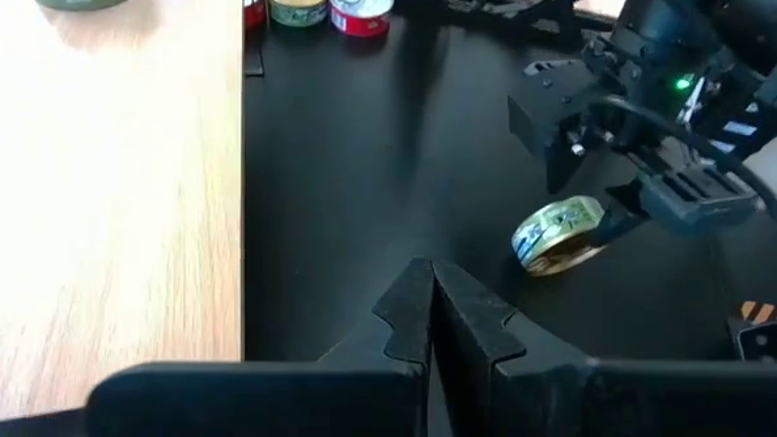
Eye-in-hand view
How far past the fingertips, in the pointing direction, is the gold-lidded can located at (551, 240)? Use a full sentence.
Only counting the approach direction, the gold-lidded can located at (551, 240) is forward of the fingertip plane by 21.8 centimeters.
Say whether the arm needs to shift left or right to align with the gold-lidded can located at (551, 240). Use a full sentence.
In this image, the gold-lidded can located at (551, 240) sits on the gripper's right.
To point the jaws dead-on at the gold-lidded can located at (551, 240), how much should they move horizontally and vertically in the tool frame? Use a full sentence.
The sideways and vertical offset from the gripper's axis to the gold-lidded can located at (551, 240) is 11.6 centimeters right and 8.9 centimeters down.
